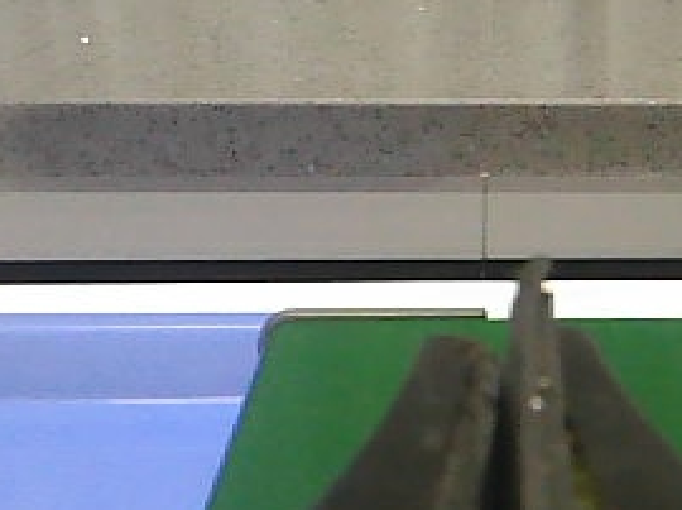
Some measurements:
In the depth comparison of the spot at pixel (x=397, y=167) and the spot at pixel (x=241, y=342), the closer one is the spot at pixel (x=241, y=342).
Seen from the camera, the spot at pixel (x=670, y=142) lies at a depth of 58.4 centimeters.
The z-distance from the camera to the spot at pixel (x=157, y=210) is 63.7 centimeters.
The distance between the lens and the spot at pixel (x=66, y=359) is 53.6 centimeters.
The spot at pixel (x=466, y=266) appears at a camera distance of 63.5 centimeters.
The distance from the camera to the spot at pixel (x=443, y=478) is 9.1 centimeters.
